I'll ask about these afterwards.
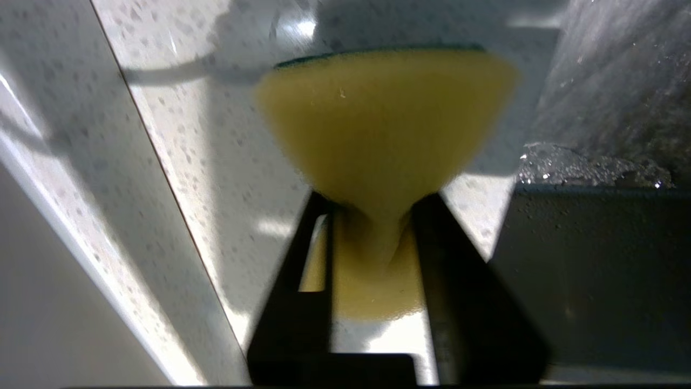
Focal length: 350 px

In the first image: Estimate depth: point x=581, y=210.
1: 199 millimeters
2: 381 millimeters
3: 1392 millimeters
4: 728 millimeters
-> 2
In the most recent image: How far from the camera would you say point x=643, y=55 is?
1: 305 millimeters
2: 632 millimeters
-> 1
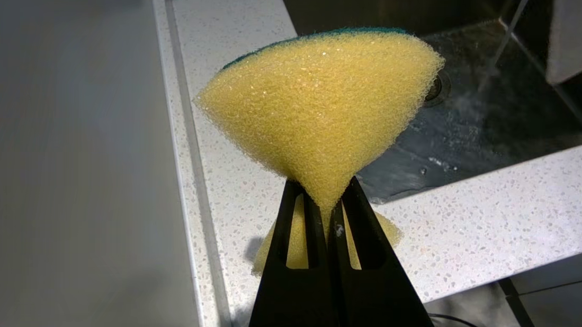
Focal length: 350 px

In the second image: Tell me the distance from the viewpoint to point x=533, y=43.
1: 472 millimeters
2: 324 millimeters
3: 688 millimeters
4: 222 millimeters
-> 3
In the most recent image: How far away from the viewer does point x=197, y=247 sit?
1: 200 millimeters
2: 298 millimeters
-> 2
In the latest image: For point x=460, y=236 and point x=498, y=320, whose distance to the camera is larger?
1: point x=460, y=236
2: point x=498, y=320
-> 2
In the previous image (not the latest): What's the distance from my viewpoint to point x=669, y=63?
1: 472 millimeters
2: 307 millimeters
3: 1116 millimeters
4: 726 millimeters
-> 2
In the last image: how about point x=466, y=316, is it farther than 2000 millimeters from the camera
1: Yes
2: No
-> 2
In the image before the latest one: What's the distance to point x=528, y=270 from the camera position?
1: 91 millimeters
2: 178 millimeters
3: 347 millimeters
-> 3
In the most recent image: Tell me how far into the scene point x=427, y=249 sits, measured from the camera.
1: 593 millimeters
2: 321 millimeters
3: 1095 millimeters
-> 2
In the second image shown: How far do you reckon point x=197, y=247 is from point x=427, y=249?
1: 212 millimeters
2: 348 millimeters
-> 1
